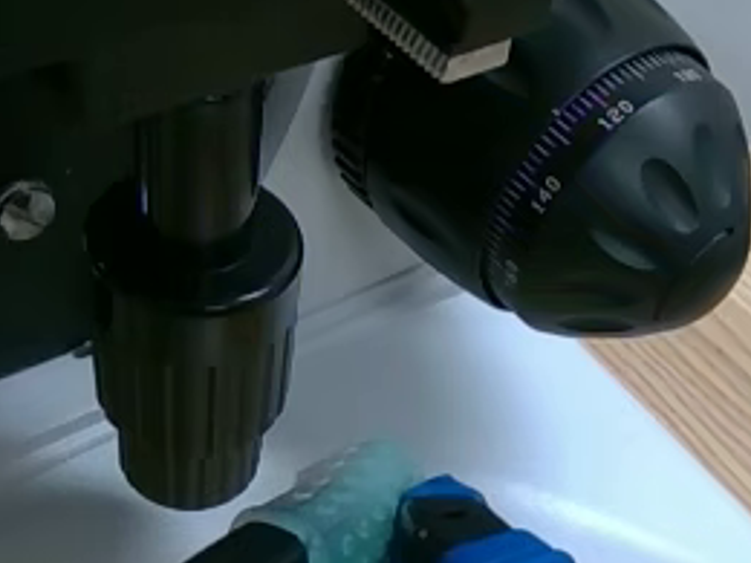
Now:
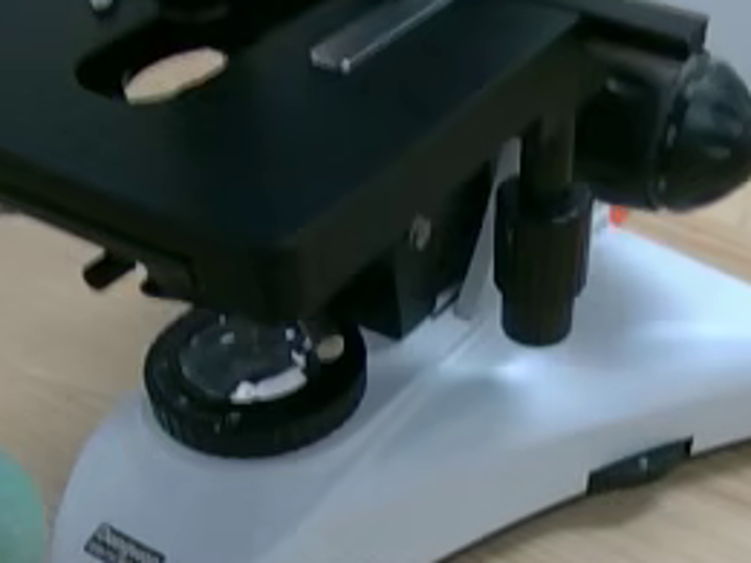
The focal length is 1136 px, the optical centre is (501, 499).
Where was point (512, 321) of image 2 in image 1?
[126, 439]
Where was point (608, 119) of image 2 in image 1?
[444, 117]
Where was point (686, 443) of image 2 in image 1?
out of view
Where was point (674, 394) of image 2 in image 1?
out of view
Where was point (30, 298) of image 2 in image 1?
out of view
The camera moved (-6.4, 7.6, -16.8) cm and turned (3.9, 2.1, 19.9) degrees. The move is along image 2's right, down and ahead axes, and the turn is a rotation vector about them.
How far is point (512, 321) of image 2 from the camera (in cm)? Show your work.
Same point in image 1: (126, 439)
Lens distortion: small
With the camera's turn undone = (126, 439) rotated by (-3.9, -2.1, -19.9) degrees = (94, 655)
Disparity in x = 94 − 512 = -418 px
Pixels from centre = 94 − 501 = -407 px
Depth = (focal length × move right − pixels from centre × move ahead) / disparity = (1136 × (-6.4) − (-407) × (-16.8)) / (-418) = (-7270.4 − 6837.6) / (-418) = -14108 / (-418) = 33.8 cm
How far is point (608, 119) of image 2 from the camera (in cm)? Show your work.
Same point in image 1: (444, 117)
Lens distortion: small
With the camera's turn undone = (444, 117) rotated by (-3.9, -2.1, -19.9) degrees = (293, 247)
Disparity in x = 293 − 608 = -315 px
Pixels from centre = 293 − 501 = -208 px
Depth = (focal length × move right − pixels from centre × move ahead) / disparity = (1136 × (-6.4) − (-208) × (-16.8)) / (-315) = (-7270.4 − 3494.4) / (-315) = -10764.8 / (-315) = 34.2 cm
